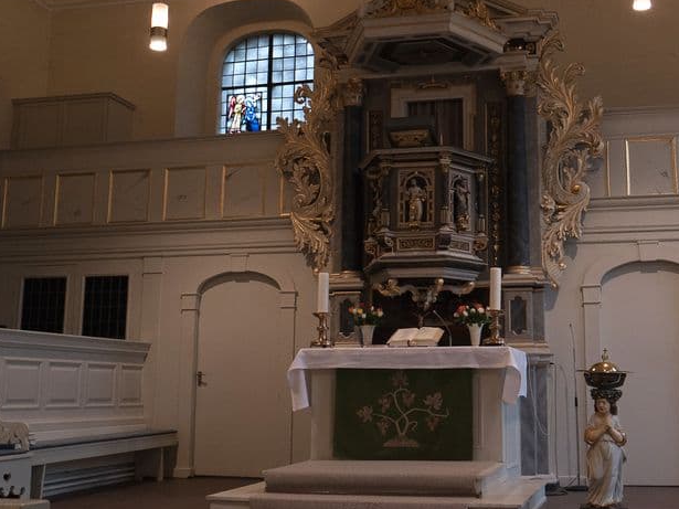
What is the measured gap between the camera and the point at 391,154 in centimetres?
977

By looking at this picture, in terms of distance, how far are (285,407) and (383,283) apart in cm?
226

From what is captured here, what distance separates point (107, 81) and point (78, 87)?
0.46m

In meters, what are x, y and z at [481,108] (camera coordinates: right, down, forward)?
(1.52, -1.56, 10.37)

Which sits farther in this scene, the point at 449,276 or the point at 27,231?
the point at 27,231

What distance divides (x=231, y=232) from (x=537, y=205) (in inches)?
146

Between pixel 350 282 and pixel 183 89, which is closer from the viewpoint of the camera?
pixel 350 282

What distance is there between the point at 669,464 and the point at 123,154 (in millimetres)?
7266

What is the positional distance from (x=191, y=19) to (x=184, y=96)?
3.61 ft

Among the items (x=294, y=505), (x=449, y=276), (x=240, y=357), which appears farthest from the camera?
(x=240, y=357)

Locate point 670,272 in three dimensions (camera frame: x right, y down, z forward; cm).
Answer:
(352, 19, 1020)

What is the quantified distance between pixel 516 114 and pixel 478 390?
313cm

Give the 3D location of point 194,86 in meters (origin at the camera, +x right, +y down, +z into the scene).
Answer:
(-2.05, -2.41, 14.33)

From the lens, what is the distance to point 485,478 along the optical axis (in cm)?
777

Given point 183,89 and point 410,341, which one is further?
point 183,89

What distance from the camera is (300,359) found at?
28.9 ft

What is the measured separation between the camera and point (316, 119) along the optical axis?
11.2m

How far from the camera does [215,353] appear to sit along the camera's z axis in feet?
38.4

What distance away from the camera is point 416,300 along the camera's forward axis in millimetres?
9776

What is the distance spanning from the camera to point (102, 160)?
40.4ft

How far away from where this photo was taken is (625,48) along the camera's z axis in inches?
471

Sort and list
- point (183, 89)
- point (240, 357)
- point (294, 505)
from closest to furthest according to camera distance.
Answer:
point (294, 505) → point (240, 357) → point (183, 89)

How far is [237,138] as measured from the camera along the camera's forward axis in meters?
11.8
